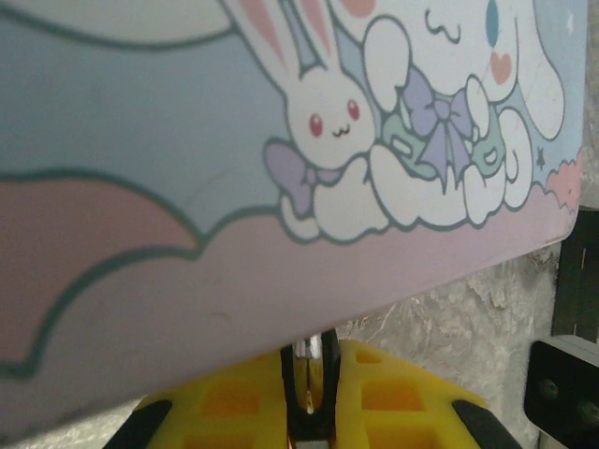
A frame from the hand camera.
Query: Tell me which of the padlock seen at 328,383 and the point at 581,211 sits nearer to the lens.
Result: The padlock seen at 328,383
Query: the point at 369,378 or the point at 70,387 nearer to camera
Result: The point at 70,387
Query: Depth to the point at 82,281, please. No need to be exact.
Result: 43 millimetres
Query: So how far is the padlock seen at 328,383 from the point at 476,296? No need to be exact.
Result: 228 millimetres
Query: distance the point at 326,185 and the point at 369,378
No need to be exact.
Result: 38 millimetres
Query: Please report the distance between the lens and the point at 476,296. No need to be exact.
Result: 262 millimetres
